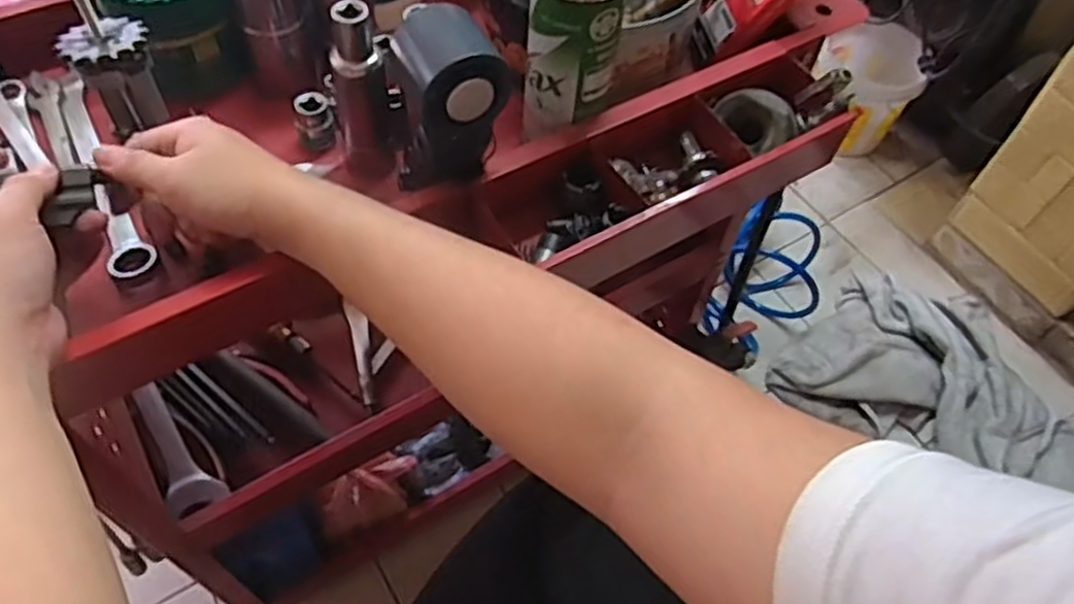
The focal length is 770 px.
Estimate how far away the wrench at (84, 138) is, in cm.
58.9
